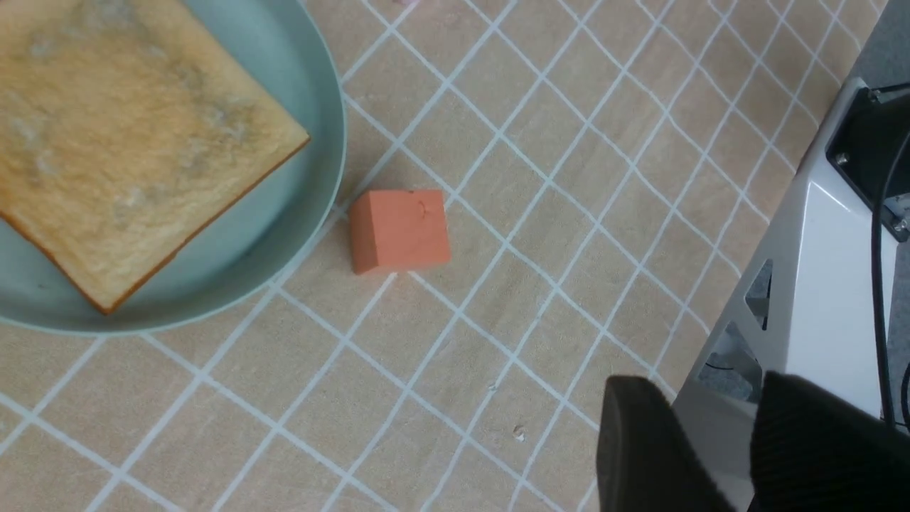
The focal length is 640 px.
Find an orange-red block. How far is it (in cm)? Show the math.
Position in the image: (399, 235)
Edge pixels: (350, 233), (446, 227)
Span in the image = √((446 − 350)² + (233 − 227)²) = 96 px
True span ≈ 4.5 cm
Depth = focal length × true span ÷ span in the image = 640 × 4.5 ÷ 96 = 30.0 cm
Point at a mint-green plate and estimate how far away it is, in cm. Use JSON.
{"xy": [244, 247], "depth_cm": 29.1}
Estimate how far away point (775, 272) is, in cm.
45.5
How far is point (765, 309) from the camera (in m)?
0.451
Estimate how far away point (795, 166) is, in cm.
46.0
